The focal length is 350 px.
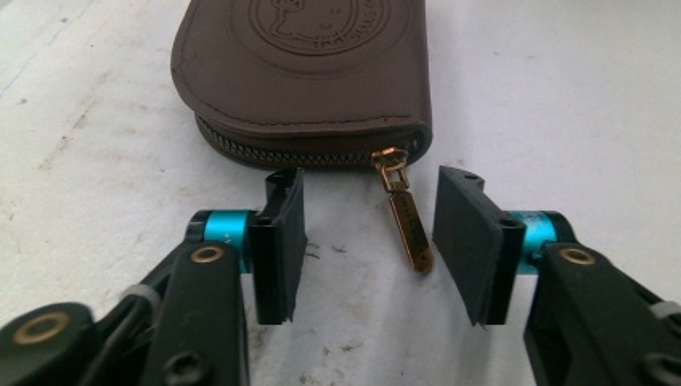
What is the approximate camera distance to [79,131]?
0.424 ft

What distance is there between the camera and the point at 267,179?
0.299ft

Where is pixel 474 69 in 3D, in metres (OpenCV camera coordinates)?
(0.056, -0.052, 0.145)

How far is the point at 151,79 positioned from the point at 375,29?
9.3cm

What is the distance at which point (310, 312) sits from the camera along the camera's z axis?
98mm

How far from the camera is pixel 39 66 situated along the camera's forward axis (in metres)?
0.15

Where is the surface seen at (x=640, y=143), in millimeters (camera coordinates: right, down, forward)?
(110, -18, 127)

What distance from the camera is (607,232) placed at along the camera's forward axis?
4.36 inches

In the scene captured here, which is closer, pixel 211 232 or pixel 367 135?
pixel 211 232

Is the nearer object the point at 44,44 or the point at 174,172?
the point at 174,172

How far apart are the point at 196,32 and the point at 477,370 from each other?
133 millimetres

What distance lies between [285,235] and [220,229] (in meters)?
0.01

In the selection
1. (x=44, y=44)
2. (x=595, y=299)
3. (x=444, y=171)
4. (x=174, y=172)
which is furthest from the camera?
(x=44, y=44)

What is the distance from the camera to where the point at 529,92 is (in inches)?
5.48

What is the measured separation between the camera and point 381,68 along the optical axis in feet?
0.35

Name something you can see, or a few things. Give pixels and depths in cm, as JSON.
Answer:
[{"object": "pouch", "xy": [310, 76], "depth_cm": 10.7}]

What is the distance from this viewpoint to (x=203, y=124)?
0.375 feet

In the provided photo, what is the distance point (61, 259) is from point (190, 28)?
8.4 cm
